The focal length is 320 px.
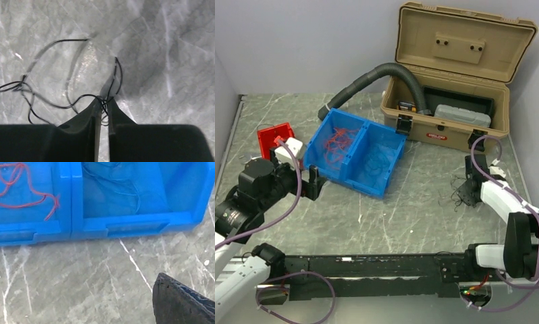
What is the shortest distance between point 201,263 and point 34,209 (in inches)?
8.92

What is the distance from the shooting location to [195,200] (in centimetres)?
36.7

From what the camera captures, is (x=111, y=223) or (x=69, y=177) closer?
(x=69, y=177)

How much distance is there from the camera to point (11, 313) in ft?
1.191

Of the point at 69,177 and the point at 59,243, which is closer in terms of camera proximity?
the point at 69,177

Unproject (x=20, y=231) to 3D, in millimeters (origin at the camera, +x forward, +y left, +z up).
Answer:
(340, 95, 12)

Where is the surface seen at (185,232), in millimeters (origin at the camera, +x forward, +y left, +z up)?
(435, -102, 13)

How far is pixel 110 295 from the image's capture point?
1.283 feet

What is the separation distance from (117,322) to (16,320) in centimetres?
12.0

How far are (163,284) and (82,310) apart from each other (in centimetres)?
25.7

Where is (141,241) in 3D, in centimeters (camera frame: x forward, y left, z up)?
(42.0, -4.4, 0.1)

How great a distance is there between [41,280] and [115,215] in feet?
0.423

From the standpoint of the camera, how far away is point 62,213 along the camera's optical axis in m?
0.330

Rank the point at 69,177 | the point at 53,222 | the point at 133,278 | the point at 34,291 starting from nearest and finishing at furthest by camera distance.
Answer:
the point at 69,177 → the point at 53,222 → the point at 34,291 → the point at 133,278

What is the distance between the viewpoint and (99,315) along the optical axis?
381 mm

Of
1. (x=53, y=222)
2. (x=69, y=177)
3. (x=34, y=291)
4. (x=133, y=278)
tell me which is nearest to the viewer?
(x=69, y=177)

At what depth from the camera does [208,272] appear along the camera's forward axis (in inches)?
16.67

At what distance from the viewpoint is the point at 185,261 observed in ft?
1.386

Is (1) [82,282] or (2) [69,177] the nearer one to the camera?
(2) [69,177]

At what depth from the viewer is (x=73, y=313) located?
0.376 metres

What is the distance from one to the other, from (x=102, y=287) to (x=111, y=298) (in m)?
0.017

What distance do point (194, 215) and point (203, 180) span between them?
4.3 cm

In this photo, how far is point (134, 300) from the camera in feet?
1.295
